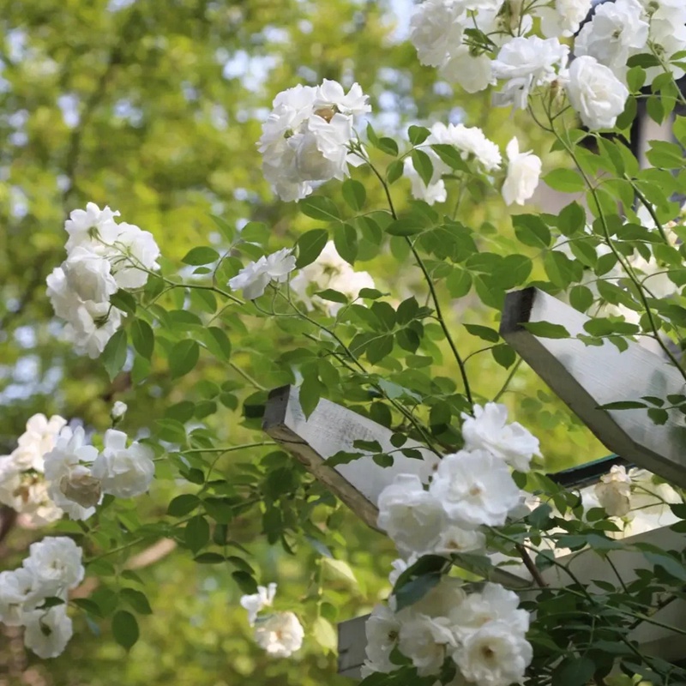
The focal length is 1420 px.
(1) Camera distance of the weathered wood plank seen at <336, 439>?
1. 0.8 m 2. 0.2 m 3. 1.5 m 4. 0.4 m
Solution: 3
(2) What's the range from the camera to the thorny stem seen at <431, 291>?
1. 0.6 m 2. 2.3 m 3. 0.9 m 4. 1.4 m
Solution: 4
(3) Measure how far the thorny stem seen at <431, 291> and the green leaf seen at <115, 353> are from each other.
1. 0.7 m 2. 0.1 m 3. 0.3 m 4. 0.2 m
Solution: 3
